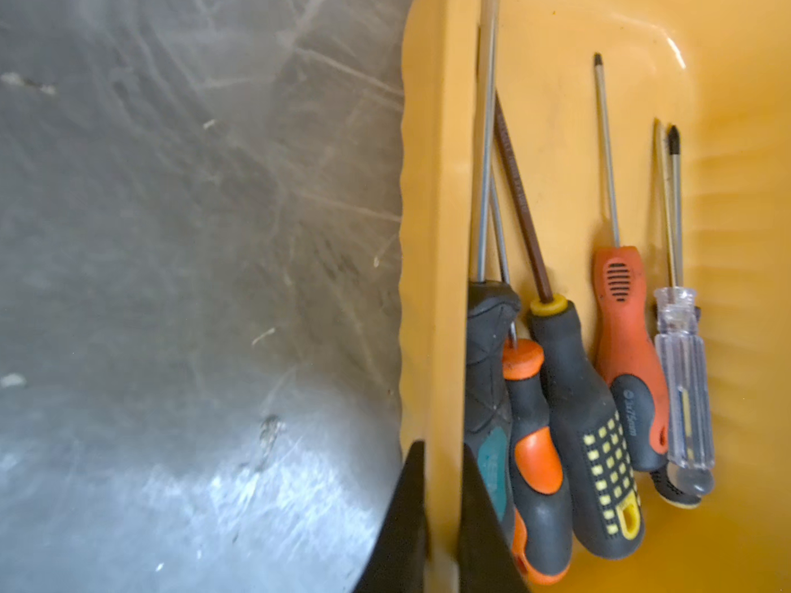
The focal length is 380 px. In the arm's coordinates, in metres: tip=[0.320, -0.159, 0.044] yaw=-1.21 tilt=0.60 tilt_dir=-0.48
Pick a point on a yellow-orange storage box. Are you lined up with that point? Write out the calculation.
Yellow-orange storage box: at (769, 155)
Where the gripper would land, going straight down: (382, 396)
Gap right in the image ≈ 0.150 m
Gap up in the image ≈ 0.080 m
Image right, in the arm's axes = (cos(yaw), sin(yaw)) = (cos(-1.21), sin(-1.21)) = (0.353, -0.936)
Image up, in the arm's axes = (-sin(yaw), cos(yaw)) = (0.936, 0.353)
Move = gap right × image right + gap up × image up = 0.150 × (0.353, -0.936) + 0.080 × (0.936, 0.353) = (0.128, -0.112) m
New position = tip + move = (0.320, -0.159) + (0.128, -0.112) = (0.448, -0.271) m
Length of the move = √(0.128² + (-0.112)²) = 0.170 m
Lined up (within 0.02 m)? 0.170 ≥ 0.02, so no
